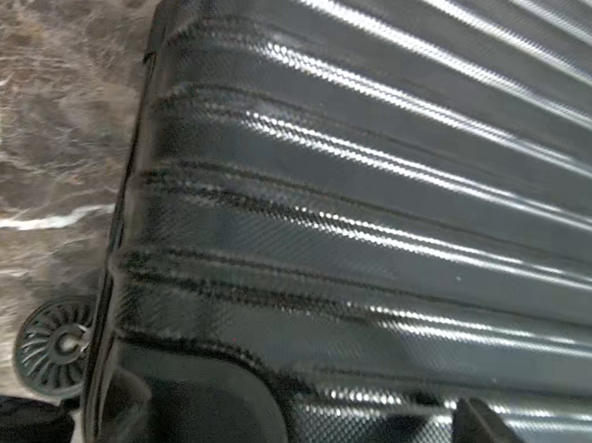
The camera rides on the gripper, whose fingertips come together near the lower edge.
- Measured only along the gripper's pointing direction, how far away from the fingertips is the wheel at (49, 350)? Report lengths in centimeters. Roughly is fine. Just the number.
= 12
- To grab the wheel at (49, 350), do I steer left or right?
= left
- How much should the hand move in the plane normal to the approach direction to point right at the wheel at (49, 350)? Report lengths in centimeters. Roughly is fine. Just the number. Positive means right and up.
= [-16, -10]
